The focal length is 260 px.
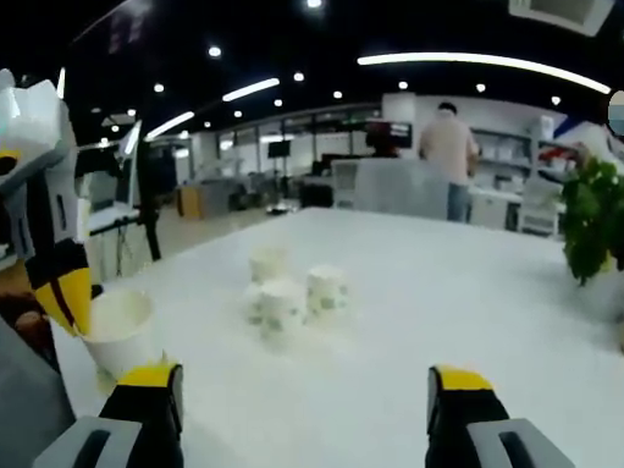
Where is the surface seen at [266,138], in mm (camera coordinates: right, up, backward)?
(-989, 2150, -5498)

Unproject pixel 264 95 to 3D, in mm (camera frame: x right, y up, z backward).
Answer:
(-1047, 3177, -5278)

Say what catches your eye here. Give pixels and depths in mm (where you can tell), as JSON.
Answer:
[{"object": "potted plant", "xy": [613, 234]}, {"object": "white table", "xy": [387, 324], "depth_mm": 357}]

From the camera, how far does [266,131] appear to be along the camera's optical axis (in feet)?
18.10

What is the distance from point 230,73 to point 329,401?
4.72 metres

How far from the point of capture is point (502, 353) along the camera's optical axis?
0.26 m

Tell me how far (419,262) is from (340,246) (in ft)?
0.74

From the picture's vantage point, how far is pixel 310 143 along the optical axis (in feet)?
17.92

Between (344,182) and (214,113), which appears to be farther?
(214,113)

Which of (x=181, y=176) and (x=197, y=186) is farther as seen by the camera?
(x=181, y=176)

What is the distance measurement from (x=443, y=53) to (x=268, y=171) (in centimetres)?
420.6

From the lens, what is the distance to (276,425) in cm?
19.6

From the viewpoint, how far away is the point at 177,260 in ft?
2.12

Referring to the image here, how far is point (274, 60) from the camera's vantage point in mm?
3432

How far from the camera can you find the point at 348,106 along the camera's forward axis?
5.15 meters

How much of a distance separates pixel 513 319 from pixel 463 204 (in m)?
2.11

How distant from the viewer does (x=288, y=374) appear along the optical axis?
0.27 m

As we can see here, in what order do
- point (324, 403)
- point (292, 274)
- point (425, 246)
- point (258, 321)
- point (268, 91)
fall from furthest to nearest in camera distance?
1. point (268, 91)
2. point (425, 246)
3. point (292, 274)
4. point (258, 321)
5. point (324, 403)
